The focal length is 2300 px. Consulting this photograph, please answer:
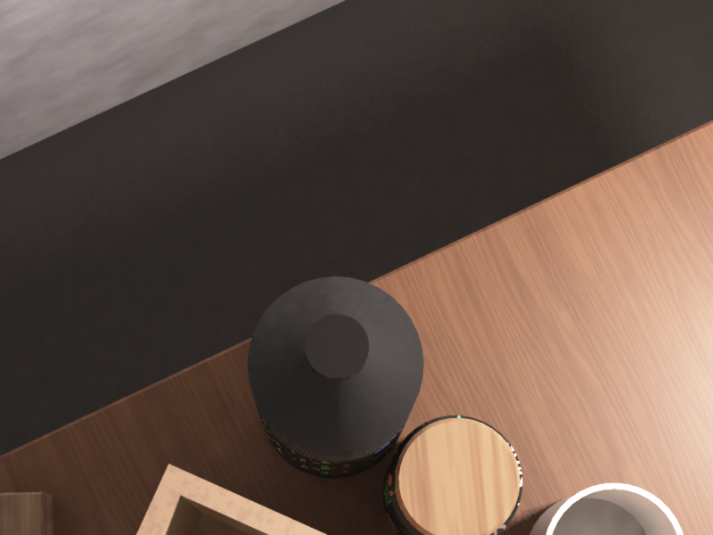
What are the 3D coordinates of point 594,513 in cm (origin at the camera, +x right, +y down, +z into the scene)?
(14.1, 14.6, 136.7)

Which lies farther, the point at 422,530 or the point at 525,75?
the point at 525,75

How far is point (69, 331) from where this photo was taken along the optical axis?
2000 millimetres

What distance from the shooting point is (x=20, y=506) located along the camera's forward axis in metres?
1.32

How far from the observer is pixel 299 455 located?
48.27 inches

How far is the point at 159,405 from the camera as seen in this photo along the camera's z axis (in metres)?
1.38

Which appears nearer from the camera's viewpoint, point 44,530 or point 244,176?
point 44,530

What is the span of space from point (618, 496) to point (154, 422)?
0.916ft

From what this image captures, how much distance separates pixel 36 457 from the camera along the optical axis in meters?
1.37

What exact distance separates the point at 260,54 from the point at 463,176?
210 millimetres

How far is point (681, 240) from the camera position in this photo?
139.6 centimetres

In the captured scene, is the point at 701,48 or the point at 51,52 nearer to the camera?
the point at 51,52

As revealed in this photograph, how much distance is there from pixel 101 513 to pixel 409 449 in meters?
0.23

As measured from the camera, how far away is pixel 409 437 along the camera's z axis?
4.082 feet

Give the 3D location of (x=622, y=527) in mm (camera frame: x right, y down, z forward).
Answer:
(158, 154, 1366)

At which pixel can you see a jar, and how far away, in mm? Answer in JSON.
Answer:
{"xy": [453, 480], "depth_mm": 1223}

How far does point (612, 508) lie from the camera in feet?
4.49

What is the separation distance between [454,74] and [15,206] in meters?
0.40
